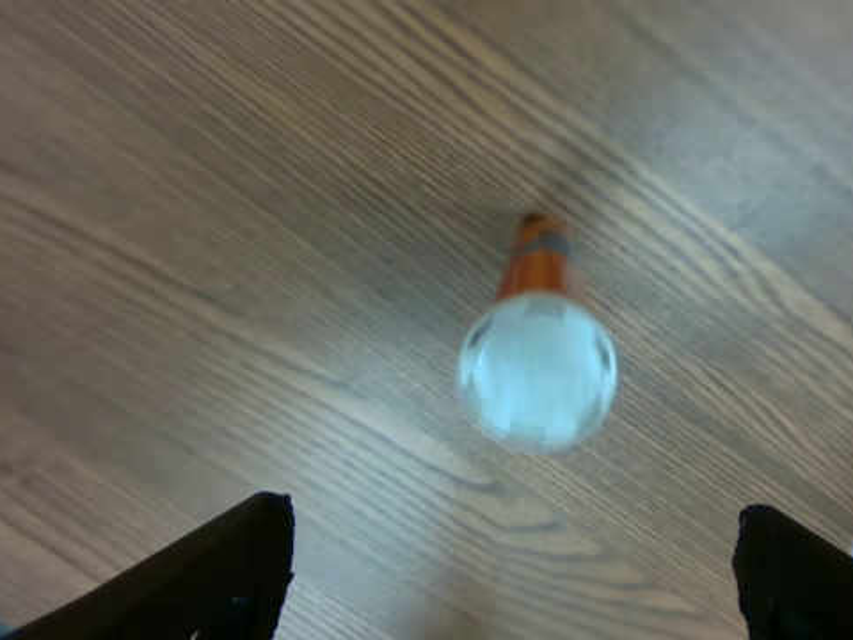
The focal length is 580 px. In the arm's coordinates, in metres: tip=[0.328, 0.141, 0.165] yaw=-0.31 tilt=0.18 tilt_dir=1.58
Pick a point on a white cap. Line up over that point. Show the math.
White cap: pixel (539, 356)
Going straight down, the gripper lands at: (518, 436)
Gap right in the image ~ 0.004 m
Gap up in the image ~ 0.018 m
Image right, in the arm's axes = (cos(yaw), sin(yaw)) = (cos(-0.31), sin(-0.31)) = (0.952, -0.305)
Image up, in the arm's axes = (-sin(yaw), cos(yaw)) = (0.305, 0.952)
Move = gap right * image right + gap up * image up = 0.004 * (0.952, -0.305) + 0.018 * (0.305, 0.952) = (0.009, 0.016) m
New position = tip + move = (0.328, 0.141) + (0.009, 0.016) = (0.337, 0.157) m
Length of the move = sqrt(0.009**2 + 0.016**2) = 0.018 m
Lined up already (within 0.02 m)? 0.018 < 0.02, so yes
